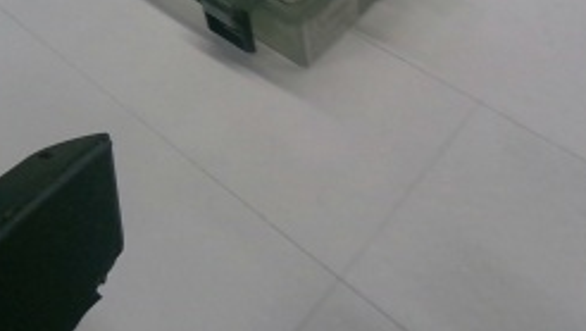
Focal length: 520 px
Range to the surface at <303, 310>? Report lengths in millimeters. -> 181 mm
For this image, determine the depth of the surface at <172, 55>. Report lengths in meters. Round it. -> 0.24 m
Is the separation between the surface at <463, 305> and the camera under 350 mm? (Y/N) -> Y
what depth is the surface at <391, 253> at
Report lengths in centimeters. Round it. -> 19 cm
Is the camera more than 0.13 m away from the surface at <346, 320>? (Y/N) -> Y
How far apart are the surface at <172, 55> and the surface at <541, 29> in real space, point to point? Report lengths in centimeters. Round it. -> 17 cm
